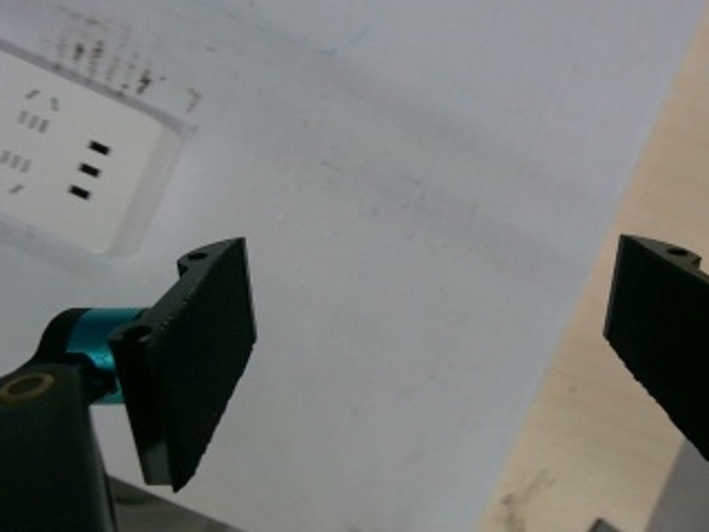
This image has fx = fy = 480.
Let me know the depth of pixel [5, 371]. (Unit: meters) 0.315 m.
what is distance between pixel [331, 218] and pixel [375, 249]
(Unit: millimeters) 34 mm.
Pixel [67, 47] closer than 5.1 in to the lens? Nope.
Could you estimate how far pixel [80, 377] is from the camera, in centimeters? 6.6 cm.
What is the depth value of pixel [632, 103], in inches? 11.9 in.
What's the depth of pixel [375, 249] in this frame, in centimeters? 30.7 cm.
